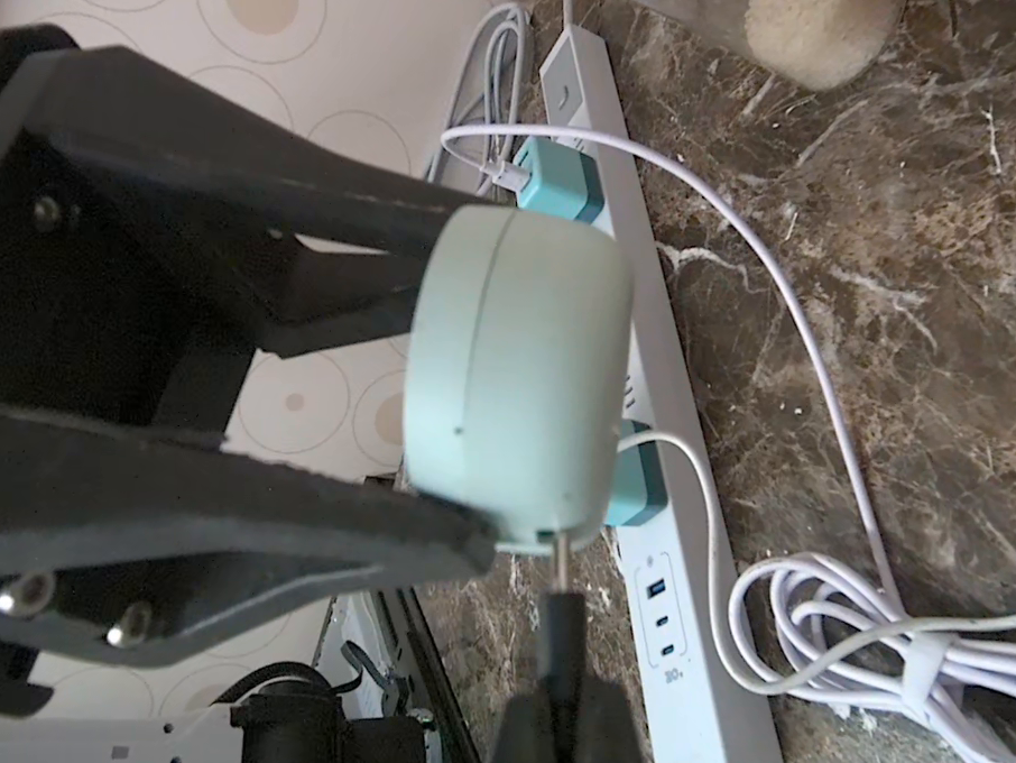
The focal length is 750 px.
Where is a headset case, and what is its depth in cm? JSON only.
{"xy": [527, 351], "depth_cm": 9.1}
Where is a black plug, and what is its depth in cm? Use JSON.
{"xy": [561, 626], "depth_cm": 9.3}
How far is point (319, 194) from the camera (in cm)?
11.9
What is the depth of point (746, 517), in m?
0.338
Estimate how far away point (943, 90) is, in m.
0.294
